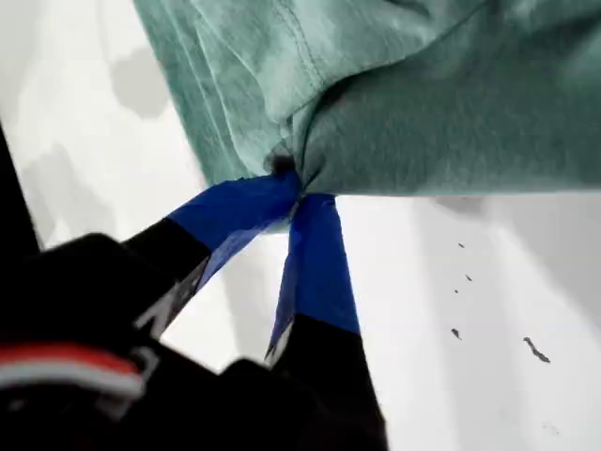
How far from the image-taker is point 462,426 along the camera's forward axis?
24.1 centimetres

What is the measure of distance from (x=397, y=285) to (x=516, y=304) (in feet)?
0.194

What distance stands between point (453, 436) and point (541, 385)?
6.7cm

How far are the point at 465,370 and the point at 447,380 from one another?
0.047ft

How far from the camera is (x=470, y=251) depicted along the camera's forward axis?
0.667 feet

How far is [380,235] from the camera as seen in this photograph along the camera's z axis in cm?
23.6

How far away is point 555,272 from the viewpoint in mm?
181

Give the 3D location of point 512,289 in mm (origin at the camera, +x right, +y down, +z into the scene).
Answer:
(91, 27, 196)

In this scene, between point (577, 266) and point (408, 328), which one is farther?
point (408, 328)

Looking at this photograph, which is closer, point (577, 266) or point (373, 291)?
point (577, 266)

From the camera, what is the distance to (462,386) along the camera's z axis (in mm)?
232

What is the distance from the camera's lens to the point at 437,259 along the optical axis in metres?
0.217

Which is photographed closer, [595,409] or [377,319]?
[595,409]

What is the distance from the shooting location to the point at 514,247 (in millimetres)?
190

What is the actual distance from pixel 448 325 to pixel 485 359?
2.2cm

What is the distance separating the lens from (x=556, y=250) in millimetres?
178

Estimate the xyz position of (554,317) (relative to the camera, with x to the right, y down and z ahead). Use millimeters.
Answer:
(104, 37, 187)

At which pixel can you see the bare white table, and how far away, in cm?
[488, 311], 20.7 cm
